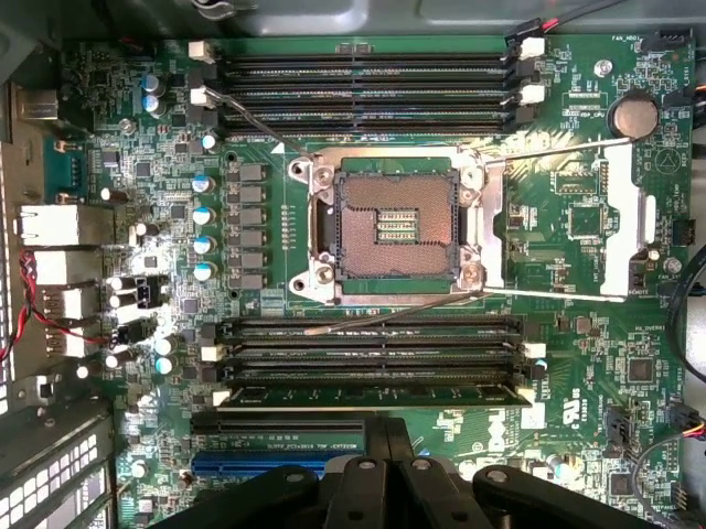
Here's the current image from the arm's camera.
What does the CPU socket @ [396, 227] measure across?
5.8 cm
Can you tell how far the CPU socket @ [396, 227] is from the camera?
21.0 cm
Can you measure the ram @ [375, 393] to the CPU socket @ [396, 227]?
7.9 cm
